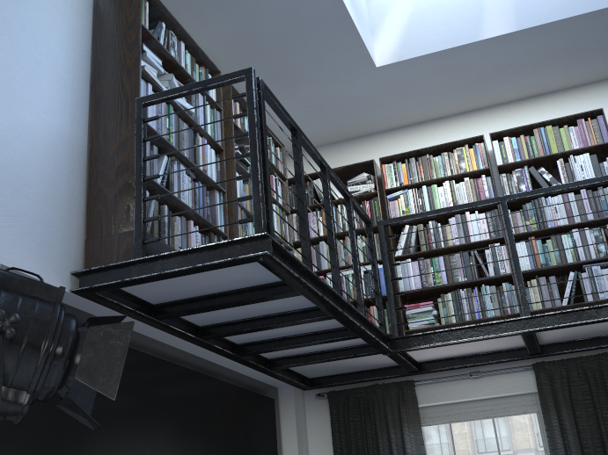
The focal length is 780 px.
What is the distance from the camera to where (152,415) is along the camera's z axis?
13.8 feet

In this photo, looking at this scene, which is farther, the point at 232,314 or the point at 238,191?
the point at 238,191

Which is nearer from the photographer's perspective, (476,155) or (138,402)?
(138,402)

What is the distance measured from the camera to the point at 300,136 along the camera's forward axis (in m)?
4.12

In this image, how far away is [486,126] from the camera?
21.3 feet

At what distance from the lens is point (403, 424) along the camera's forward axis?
589cm

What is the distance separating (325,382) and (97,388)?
4.32 m

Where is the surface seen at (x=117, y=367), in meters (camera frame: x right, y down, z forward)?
(-0.48, 0.36, 2.05)

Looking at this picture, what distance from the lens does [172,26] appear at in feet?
14.7

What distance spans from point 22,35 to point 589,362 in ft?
14.1

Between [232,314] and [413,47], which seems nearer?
[232,314]

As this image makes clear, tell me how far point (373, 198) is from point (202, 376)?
220 centimetres

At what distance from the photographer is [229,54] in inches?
216

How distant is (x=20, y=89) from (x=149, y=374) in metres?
1.70

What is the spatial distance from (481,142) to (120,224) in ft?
11.8

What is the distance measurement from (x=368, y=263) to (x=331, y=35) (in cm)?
183

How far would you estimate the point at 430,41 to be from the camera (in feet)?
18.8

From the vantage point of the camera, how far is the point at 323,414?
6.19m

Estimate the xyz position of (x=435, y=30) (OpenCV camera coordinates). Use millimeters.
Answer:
(985, -1472, 5741)

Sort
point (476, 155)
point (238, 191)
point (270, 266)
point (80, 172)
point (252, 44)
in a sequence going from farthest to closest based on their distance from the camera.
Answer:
point (476, 155), point (252, 44), point (238, 191), point (80, 172), point (270, 266)

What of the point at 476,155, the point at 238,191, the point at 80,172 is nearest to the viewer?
the point at 80,172

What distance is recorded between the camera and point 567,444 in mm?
5439

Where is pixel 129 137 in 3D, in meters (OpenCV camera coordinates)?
(-0.85, -0.44, 3.75)
